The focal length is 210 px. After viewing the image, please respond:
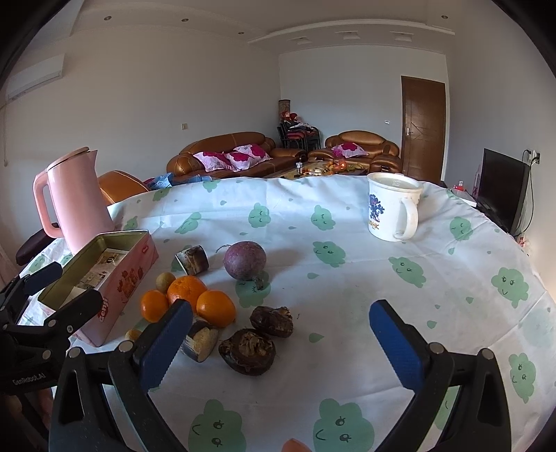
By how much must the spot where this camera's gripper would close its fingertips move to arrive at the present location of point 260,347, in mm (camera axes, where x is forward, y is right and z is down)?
(25, -18, 50)

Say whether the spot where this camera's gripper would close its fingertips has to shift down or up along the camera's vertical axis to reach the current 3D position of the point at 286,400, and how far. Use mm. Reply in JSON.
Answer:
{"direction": "down", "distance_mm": 89}

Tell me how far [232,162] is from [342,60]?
3.180 meters

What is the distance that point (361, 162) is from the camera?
9.360 feet

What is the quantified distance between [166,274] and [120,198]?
1223 mm

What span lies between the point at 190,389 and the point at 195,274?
160 millimetres

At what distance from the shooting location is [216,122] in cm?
290.7

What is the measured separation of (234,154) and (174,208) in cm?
249.5

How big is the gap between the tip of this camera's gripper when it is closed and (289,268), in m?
0.149

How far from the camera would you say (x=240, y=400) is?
13.2 centimetres

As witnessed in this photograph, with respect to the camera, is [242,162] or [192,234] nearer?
[192,234]

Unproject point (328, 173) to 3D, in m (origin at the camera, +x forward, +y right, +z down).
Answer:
(1.911, 0.447, -0.621)

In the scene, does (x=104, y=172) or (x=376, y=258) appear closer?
(x=376, y=258)

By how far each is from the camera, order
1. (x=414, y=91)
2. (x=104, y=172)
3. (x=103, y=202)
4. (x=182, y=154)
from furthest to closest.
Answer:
(x=414, y=91)
(x=182, y=154)
(x=104, y=172)
(x=103, y=202)

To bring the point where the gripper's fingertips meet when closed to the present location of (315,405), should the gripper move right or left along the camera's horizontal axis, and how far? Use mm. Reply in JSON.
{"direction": "right", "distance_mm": 25}

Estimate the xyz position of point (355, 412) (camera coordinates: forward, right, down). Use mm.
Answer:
(115, 57, 132)

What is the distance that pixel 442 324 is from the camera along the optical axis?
0.560 feet

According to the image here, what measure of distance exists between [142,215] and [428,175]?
4.441 m

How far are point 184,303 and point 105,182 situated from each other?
1.591 metres

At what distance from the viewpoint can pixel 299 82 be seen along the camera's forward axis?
11.892ft

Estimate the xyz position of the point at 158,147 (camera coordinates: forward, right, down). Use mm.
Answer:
(2253, -1577, -1193)

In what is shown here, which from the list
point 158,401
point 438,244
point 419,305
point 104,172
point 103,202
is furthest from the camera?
point 104,172

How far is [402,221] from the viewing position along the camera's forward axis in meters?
0.294

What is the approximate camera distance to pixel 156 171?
2321 mm

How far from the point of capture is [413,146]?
3201mm

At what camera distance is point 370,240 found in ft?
1.078

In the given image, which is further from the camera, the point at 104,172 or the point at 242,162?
the point at 242,162
